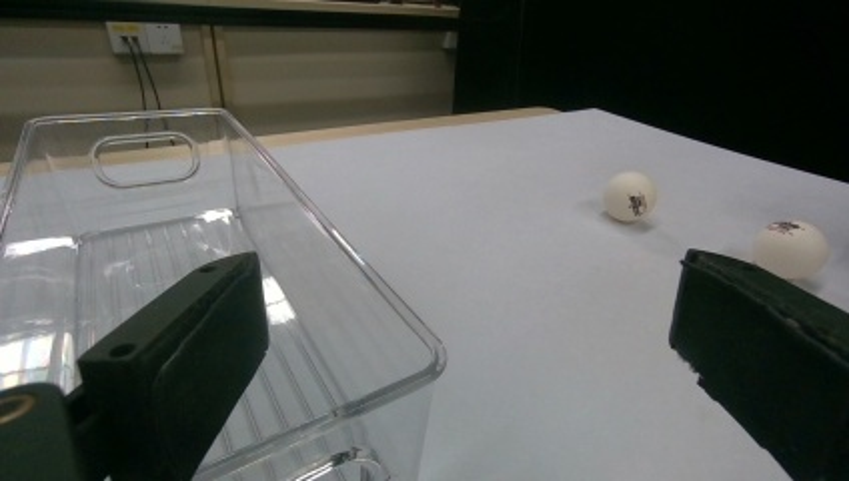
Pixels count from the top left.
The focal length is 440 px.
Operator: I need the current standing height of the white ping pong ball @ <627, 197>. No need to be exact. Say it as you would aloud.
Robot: Thirty-seven millimetres
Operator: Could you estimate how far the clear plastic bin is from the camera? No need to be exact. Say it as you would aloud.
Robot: Two hundred seventy-two millimetres
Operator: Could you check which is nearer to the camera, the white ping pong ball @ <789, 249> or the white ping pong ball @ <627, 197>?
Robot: The white ping pong ball @ <789, 249>
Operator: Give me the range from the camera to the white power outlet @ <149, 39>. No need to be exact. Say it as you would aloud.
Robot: One thousand one hundred ninety-seven millimetres
